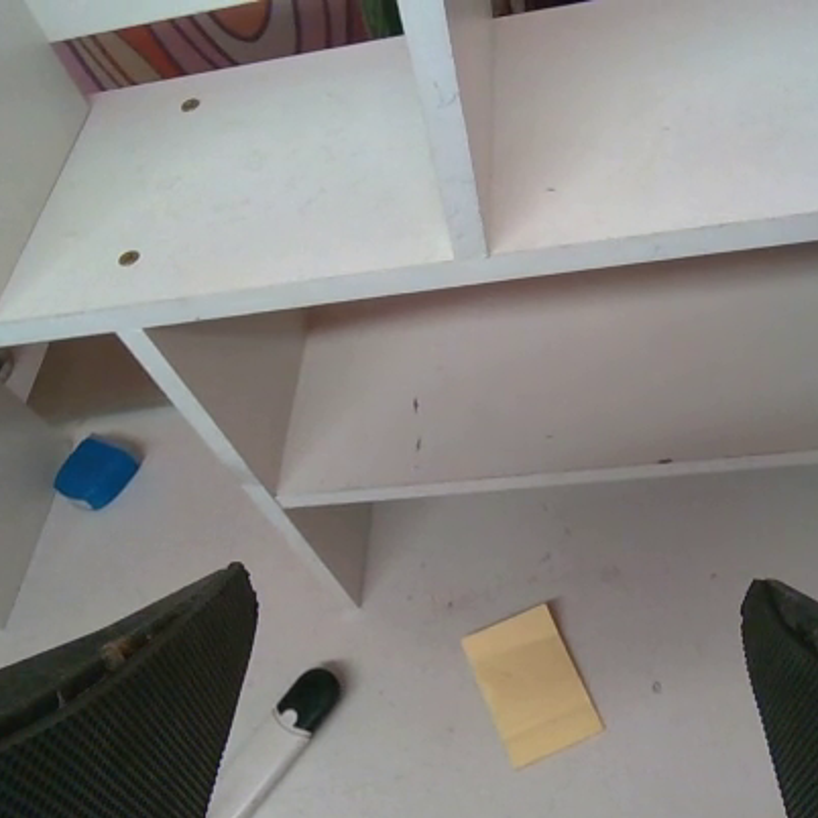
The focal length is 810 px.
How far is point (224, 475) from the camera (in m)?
0.558
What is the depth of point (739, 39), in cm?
29.4
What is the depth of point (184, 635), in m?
0.117
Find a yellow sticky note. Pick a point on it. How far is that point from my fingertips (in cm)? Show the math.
Where the fingertips would meet: pixel (497, 590), depth: about 14.9 cm
Yellow sticky note: pixel (530, 684), depth: about 43.2 cm
Forward = object depth - fingertip depth = 43.2 - 14.9 = 28.3 cm
Right of the fingertips: about 1.4 cm
Down from the fingertips: about 8.3 cm
Total distance = sqrt(forward^2 + right^2 + down^2) = sqrt(28.3^2 + 1.4^2 + 8.3^2) = 29.5 cm
